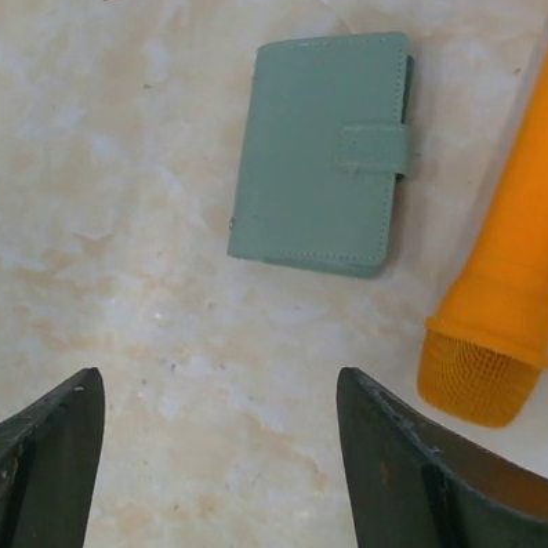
Q: Grasp planning: width of the card holder? Reply in plain English.
A: The card holder is roughly 8.0 centimeters across.
Q: I want to know how far the card holder is from the camera. Reply in plain English.
A: Looking through the camera, the card holder is about 27.4 centimeters away.
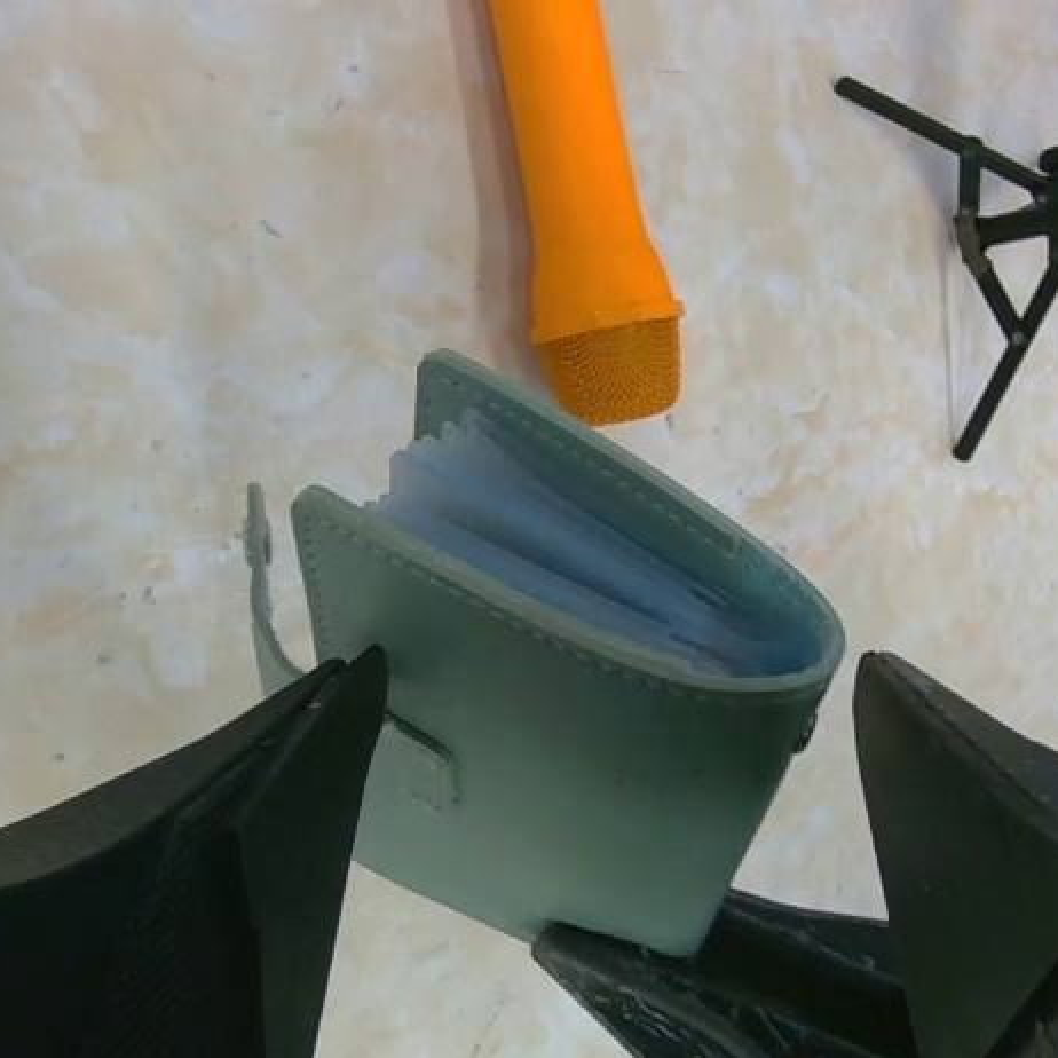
Q: I want to know how far the card holder is from the camera. Reply in plain English.
A: Looking through the camera, the card holder is about 13.1 centimeters away.
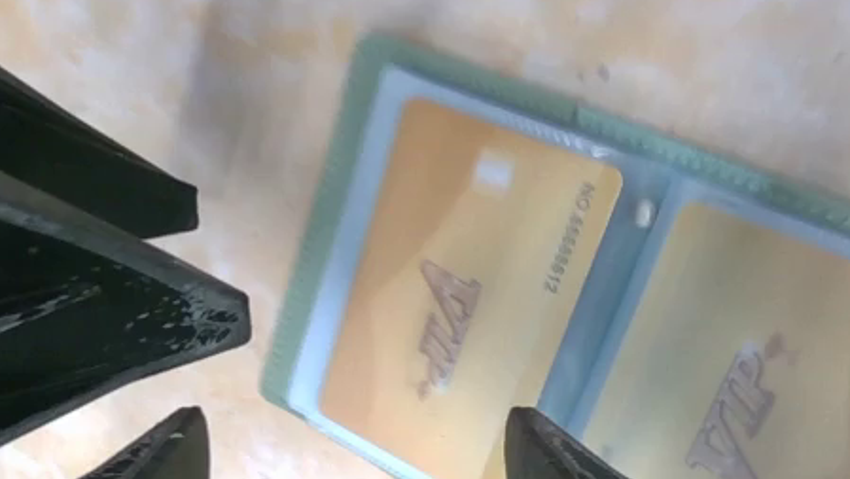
Q: I want to know how far the card located at <493, 211> is from the camera. Reply in plain English.
A: Looking through the camera, the card located at <493, 211> is about 18.5 centimeters away.
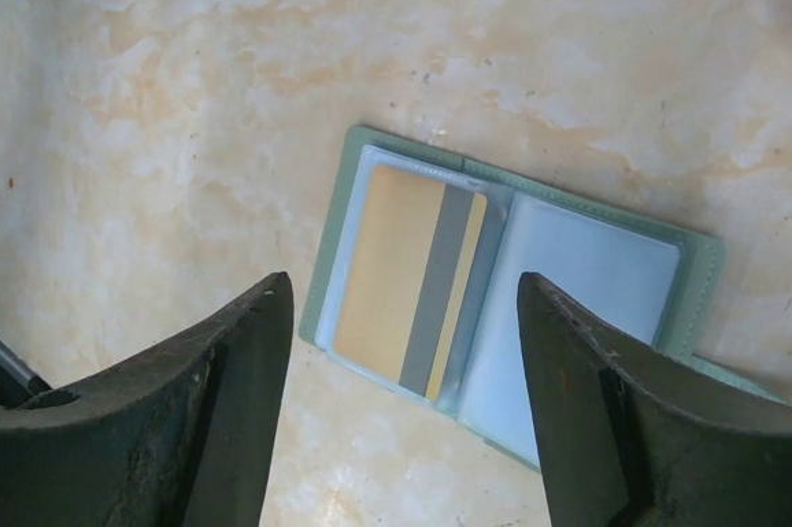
Q: I want to know how far the striped credit card located at <422, 218> is from the camera. Reply in plain English.
A: Looking through the camera, the striped credit card located at <422, 218> is about 23.8 centimeters away.
